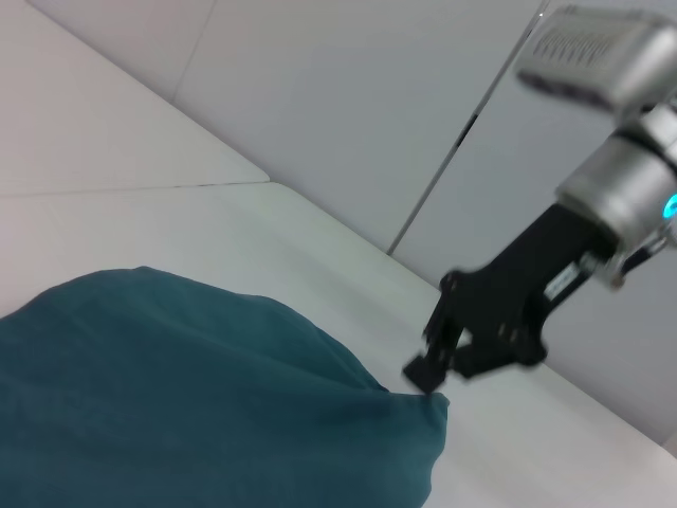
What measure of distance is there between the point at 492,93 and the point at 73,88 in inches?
18.81

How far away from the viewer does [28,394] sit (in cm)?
31.2

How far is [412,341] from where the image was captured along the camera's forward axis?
0.613 m

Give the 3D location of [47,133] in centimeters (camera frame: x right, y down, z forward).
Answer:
(-26.0, -11.3, 59.6)

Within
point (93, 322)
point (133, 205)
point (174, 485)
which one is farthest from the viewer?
point (133, 205)

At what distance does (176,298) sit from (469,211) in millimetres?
433

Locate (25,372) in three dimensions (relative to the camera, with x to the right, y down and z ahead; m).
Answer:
(-0.152, 0.057, 0.324)

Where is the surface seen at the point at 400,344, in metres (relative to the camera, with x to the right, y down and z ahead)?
(0.064, 0.081, 0.594)

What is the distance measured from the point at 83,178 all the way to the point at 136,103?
0.303 m

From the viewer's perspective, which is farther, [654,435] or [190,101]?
[190,101]

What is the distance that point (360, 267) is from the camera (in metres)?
0.721

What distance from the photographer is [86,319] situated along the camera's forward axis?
383mm

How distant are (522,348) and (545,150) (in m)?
0.418

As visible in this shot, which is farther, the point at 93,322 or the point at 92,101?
the point at 92,101

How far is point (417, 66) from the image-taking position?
759 mm

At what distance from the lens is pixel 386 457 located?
41.1 centimetres

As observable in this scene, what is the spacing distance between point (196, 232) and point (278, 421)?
0.785 ft

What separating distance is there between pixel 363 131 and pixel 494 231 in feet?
0.662

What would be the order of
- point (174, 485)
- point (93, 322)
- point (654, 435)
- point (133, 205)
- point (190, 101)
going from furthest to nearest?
point (190, 101) → point (654, 435) → point (133, 205) → point (93, 322) → point (174, 485)

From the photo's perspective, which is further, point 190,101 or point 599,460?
point 190,101

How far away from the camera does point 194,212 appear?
2.009 ft

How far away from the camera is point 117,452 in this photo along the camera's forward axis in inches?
12.19

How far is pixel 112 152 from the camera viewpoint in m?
0.638
